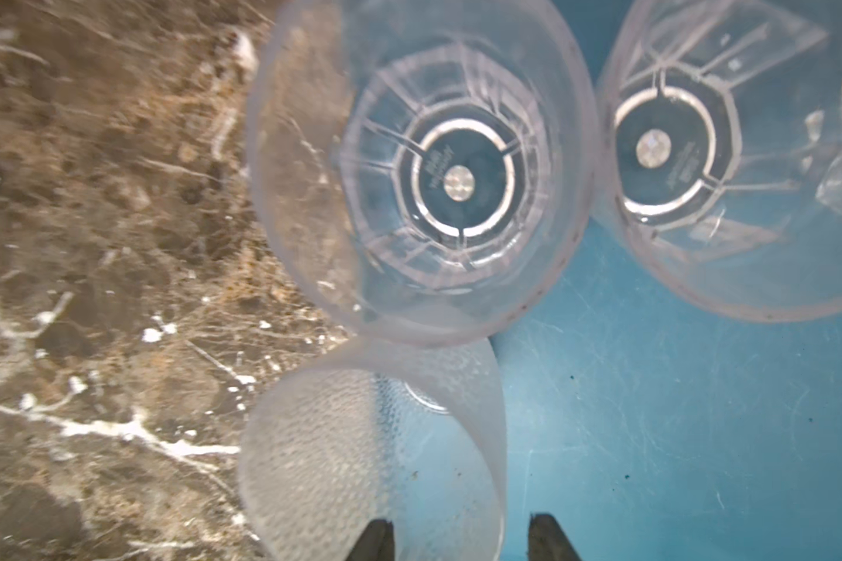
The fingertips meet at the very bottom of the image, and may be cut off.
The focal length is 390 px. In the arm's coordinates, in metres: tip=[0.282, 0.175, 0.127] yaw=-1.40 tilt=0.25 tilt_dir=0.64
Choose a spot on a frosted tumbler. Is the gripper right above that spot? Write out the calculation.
Frosted tumbler: at (425, 120)
Going straight down, the gripper lands at: (487, 366)
Offset right in the picture ≈ -0.028 m
Offset up in the picture ≈ 0.106 m
Picture right, in the arm's axes = (cos(yaw), sin(yaw)) = (cos(-1.40), sin(-1.40)) = (0.170, -0.985)
Picture up, in the arm's axes = (-sin(yaw), cos(yaw)) = (0.985, 0.170)
Move = offset right · picture right + offset up · picture up = -0.028 · (0.170, -0.985) + 0.106 · (0.985, 0.170) = (0.100, 0.046) m
Target = tip + move = (0.282, 0.175) + (0.100, 0.046) = (0.382, 0.221) m
Distance to move = √(0.100² + 0.046²) = 0.110 m
Lined up (within 0.02 m)? 0.110 ≥ 0.02, so no
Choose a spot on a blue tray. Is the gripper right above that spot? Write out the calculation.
Blue tray: at (729, 454)
Going straight down, the gripper lands at: (487, 366)
Offset right in the picture ≈ 0.123 m
Offset up in the picture ≈ -0.039 m
Picture right, in the arm's axes = (cos(yaw), sin(yaw)) = (cos(-1.40), sin(-1.40)) = (0.170, -0.985)
Picture up, in the arm's axes = (-sin(yaw), cos(yaw)) = (0.985, 0.170)
Move = offset right · picture right + offset up · picture up = 0.123 · (0.170, -0.985) + (-0.039) · (0.985, 0.170) = (-0.018, -0.128) m
Target = tip + move = (0.282, 0.175) + (-0.018, -0.128) = (0.264, 0.047) m
Distance to move = √((-0.018)² + (-0.128)²) = 0.129 m
Lined up (within 0.02 m)? 0.129 ≥ 0.02, so no
